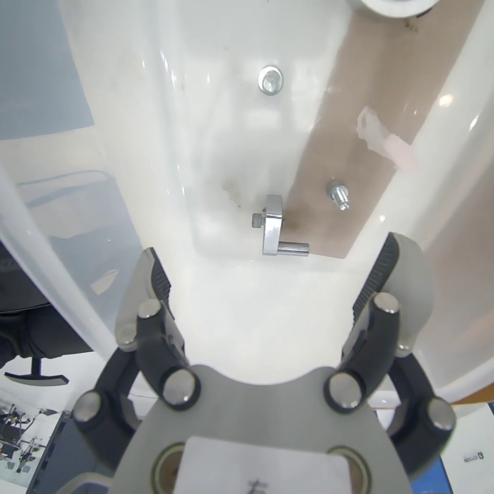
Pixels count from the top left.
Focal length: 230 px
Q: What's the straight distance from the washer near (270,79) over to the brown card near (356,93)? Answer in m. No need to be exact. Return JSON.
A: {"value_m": 0.05}
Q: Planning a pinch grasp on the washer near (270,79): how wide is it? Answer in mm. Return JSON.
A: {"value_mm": 13}
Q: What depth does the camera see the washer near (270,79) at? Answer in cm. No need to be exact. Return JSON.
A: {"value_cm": 11}
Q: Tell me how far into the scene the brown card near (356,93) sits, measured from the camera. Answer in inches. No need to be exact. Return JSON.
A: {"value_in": 5}
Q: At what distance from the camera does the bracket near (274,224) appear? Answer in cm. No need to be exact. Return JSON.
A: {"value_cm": 14}
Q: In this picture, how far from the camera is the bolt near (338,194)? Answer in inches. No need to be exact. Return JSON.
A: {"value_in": 6}
